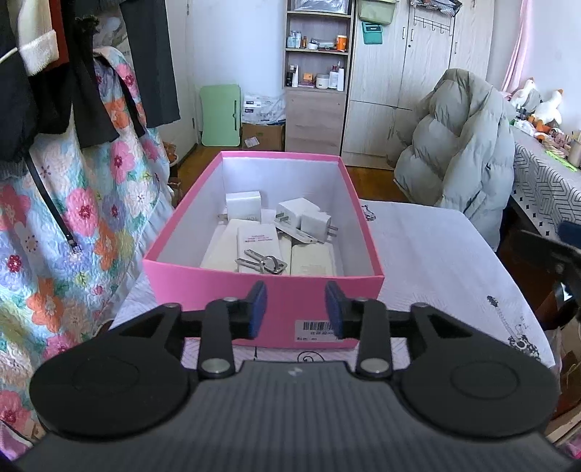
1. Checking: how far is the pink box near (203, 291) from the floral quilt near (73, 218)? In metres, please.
~0.719 m
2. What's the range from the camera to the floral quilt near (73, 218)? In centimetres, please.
The floral quilt near (73, 218) sits about 62.2 cm away.
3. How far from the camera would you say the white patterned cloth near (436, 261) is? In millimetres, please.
Estimated at 384 mm.
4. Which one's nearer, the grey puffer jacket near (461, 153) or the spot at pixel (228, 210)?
The spot at pixel (228, 210).
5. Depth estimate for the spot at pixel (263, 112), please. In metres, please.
Its depth is about 2.100 m.
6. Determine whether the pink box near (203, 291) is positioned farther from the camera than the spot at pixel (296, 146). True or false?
false
